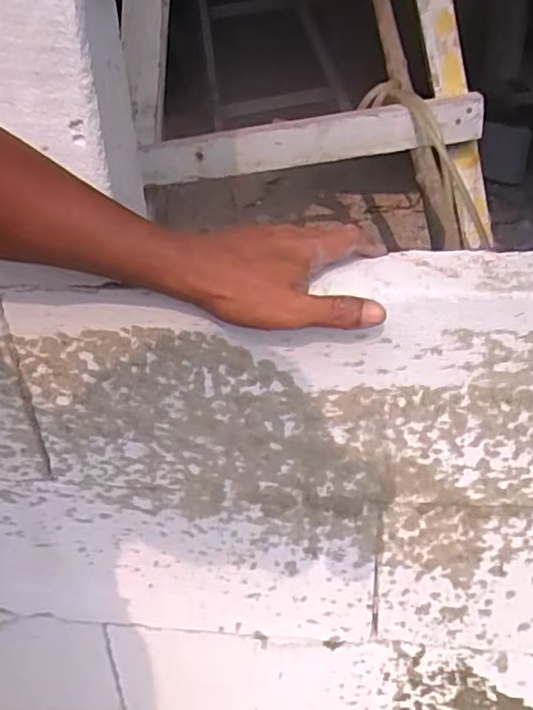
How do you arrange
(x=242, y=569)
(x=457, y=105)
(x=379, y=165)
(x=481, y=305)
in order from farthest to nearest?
(x=379, y=165), (x=457, y=105), (x=242, y=569), (x=481, y=305)

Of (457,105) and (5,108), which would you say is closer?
(5,108)

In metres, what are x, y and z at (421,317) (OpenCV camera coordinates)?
(0.108, -0.026, 0.437)

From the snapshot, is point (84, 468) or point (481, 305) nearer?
point (481, 305)

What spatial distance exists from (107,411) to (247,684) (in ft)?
1.22

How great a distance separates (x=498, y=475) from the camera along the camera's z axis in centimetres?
50.4

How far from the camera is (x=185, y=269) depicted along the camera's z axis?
1.301 feet

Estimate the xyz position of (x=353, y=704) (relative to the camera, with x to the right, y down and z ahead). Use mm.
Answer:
(91, 367, 697)

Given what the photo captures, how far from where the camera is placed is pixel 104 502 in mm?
578

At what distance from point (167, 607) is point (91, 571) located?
85mm

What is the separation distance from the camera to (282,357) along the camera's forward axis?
47.0cm

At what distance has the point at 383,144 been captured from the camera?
767mm

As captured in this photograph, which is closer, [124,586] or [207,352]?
[207,352]

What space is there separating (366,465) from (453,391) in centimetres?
9.8

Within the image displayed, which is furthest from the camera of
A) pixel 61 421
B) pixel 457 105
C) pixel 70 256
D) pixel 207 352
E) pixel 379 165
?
pixel 379 165

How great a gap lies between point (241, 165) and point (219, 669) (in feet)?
1.92

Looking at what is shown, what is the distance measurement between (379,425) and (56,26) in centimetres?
35.1

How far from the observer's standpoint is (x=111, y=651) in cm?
69.6

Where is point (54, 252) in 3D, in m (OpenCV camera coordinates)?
(-0.125, -0.061, 0.369)

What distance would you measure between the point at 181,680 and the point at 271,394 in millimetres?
400

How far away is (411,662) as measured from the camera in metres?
0.65

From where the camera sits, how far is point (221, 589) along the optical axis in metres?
0.62

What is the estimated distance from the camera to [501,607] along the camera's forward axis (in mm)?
590
